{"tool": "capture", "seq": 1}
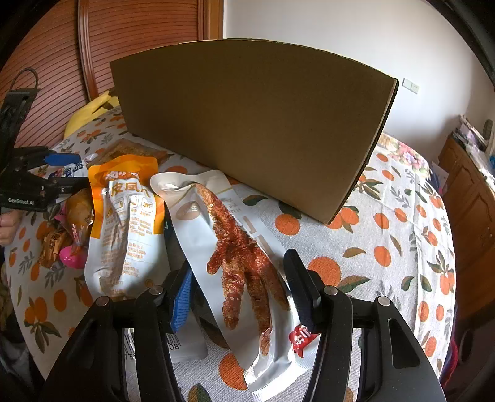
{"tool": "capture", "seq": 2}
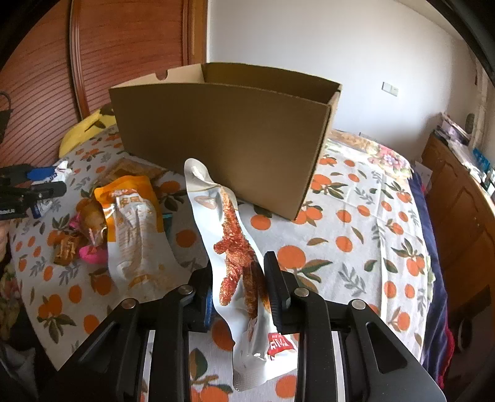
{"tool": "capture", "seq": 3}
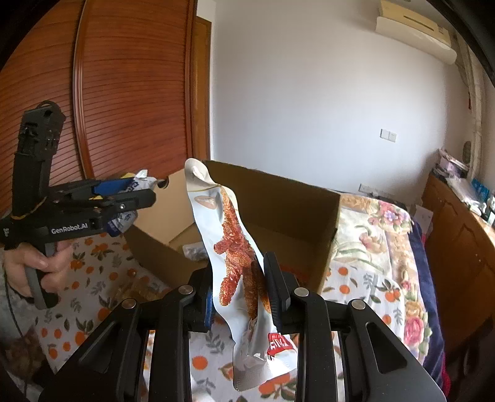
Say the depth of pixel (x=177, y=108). Pixel (x=177, y=108) sits about 992 mm away.
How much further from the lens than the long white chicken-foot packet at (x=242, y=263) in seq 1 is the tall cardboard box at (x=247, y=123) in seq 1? Estimated 21 mm.
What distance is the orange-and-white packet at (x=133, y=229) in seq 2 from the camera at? The depth is 141 mm.
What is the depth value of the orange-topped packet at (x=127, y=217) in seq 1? It's about 106 mm away.
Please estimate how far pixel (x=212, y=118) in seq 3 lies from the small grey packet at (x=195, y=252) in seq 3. I'd say 2157 mm.
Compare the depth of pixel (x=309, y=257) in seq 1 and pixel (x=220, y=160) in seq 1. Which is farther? Pixel (x=220, y=160) in seq 1, it's more distant.
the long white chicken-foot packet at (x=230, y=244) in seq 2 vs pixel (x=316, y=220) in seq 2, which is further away My answer is pixel (x=316, y=220) in seq 2.
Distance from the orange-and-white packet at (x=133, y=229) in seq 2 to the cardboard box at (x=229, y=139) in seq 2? roughly 115 mm
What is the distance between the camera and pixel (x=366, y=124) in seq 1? Close to 79 mm.
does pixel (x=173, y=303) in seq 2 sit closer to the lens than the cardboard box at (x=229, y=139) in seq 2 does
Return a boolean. True
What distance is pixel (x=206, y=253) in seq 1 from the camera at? Somewhere near 106 mm.
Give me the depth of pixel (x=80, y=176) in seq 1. That's 155 mm.
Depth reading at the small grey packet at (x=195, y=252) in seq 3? Around 330 mm.
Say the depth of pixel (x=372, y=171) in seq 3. Around 1577 mm.
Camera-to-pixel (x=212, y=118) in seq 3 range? Roughly 2145 mm.
